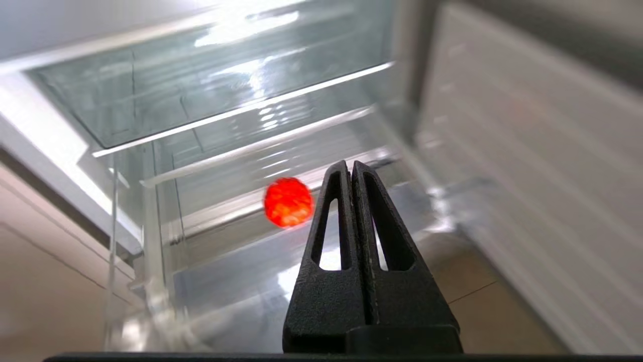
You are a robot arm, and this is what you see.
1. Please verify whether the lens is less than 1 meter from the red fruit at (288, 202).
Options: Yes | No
Yes
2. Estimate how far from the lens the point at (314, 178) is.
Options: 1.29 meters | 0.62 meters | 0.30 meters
0.62 meters
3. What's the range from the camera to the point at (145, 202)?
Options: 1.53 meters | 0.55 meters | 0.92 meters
0.55 meters
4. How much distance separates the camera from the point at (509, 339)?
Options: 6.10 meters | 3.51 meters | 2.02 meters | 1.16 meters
1.16 meters
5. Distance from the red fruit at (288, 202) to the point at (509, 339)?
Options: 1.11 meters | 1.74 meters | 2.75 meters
1.11 meters
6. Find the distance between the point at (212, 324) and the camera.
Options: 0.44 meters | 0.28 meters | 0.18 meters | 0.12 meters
0.44 meters
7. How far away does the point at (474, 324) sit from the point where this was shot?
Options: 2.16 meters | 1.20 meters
1.20 meters
